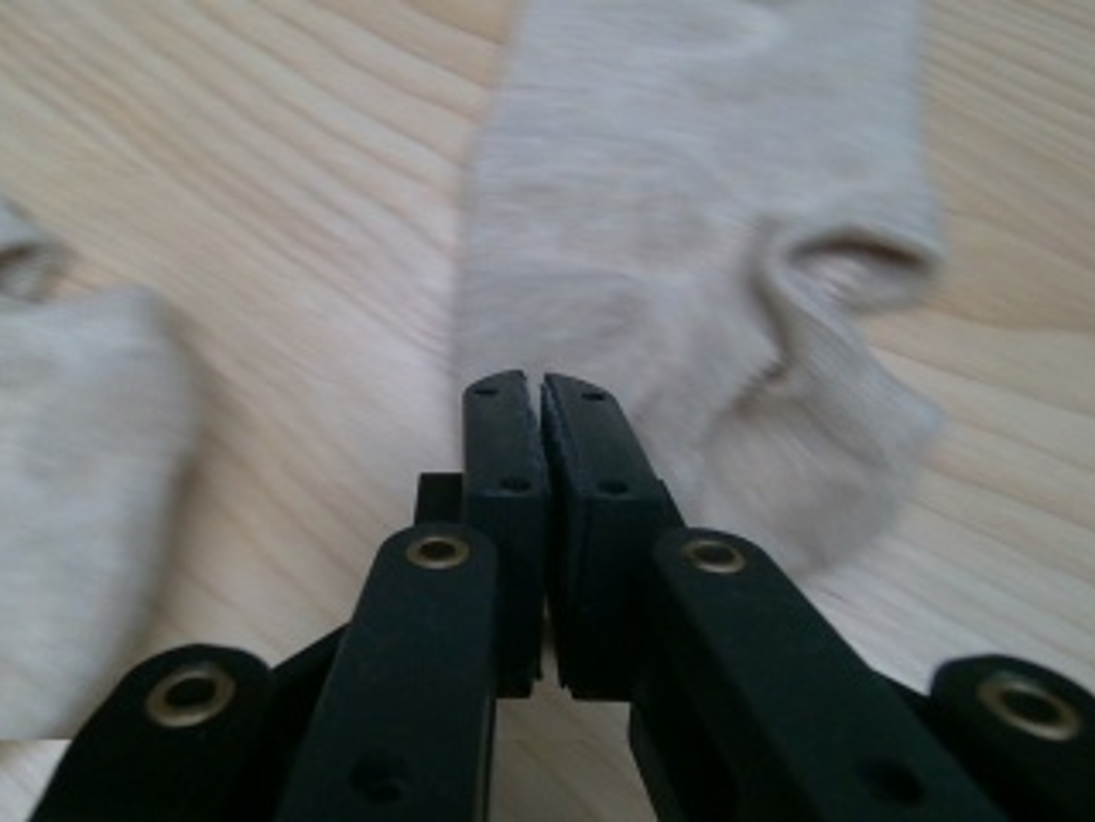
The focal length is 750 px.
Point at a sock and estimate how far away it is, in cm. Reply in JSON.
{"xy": [699, 210], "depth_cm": 13.7}
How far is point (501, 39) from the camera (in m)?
0.156
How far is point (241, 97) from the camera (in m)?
0.148
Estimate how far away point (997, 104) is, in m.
0.150
